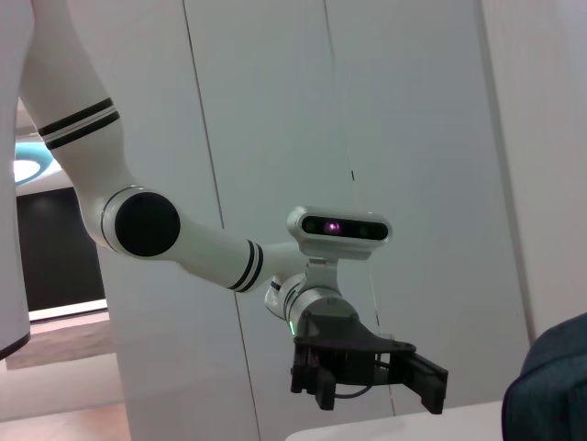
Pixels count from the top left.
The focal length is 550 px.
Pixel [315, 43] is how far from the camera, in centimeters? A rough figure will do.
Depth: 143 cm.
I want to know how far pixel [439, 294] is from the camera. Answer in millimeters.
Its depth is about 1429 mm.
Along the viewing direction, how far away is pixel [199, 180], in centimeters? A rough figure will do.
Estimated at 151 cm.
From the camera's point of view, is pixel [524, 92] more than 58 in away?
No
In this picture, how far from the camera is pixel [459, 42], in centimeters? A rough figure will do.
Close to 137 cm.
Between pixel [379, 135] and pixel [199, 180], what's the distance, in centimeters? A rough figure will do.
About 50 cm, straight-line.
